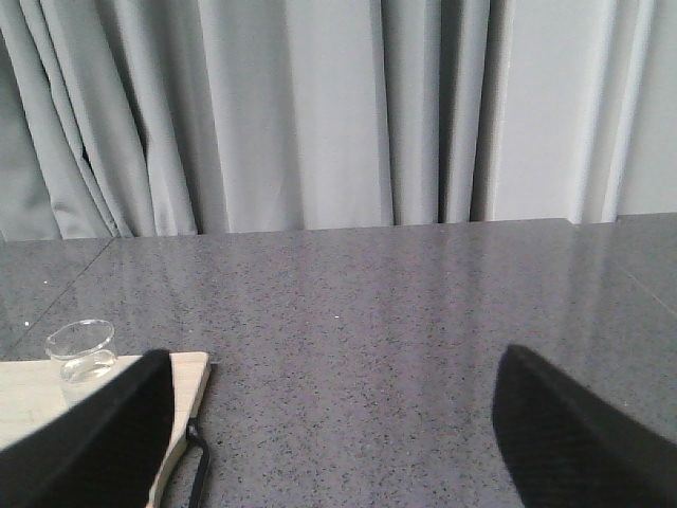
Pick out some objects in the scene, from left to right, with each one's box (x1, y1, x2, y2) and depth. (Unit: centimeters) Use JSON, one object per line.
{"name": "gray curtain", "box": [0, 0, 489, 240], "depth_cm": 71.0}
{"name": "wooden board", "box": [0, 352, 209, 508], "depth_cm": 43.4}
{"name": "clear glass cup", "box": [45, 320, 117, 385], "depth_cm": 38.8}
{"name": "black strap", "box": [186, 418, 211, 508], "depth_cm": 39.1}

